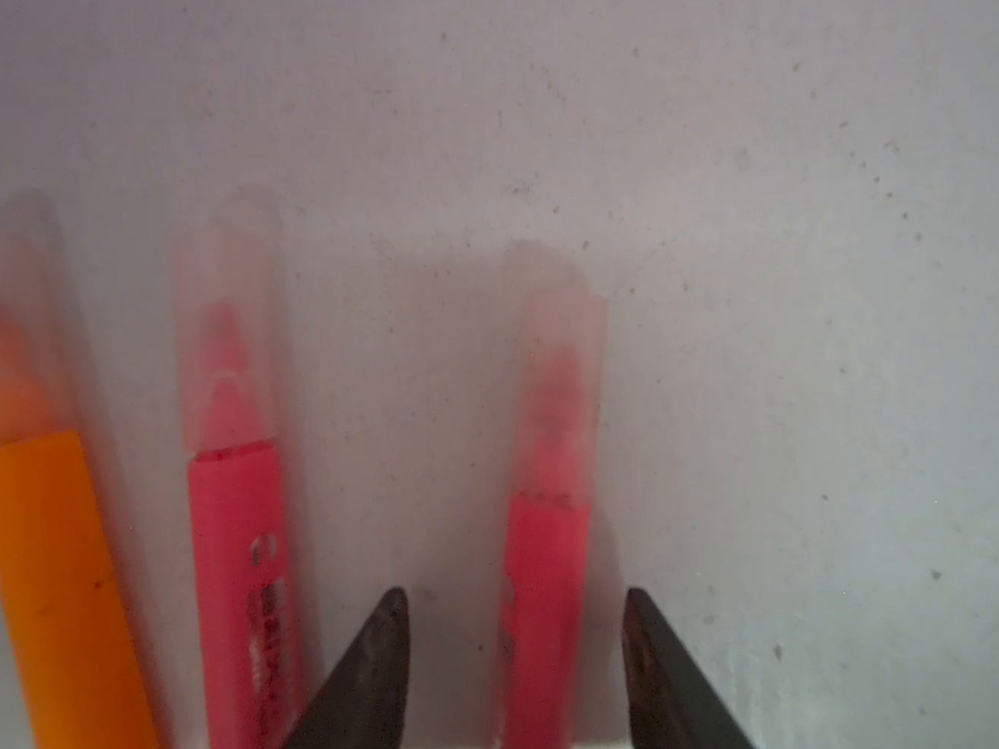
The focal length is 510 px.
Gripper-view vertical move to the pen cap at (557, 361): up
tool tip to the orange capped pen at (52, 597): 8.2 cm
gripper-frame up/down to the pink pen at (543, 597): up: 0.6 cm
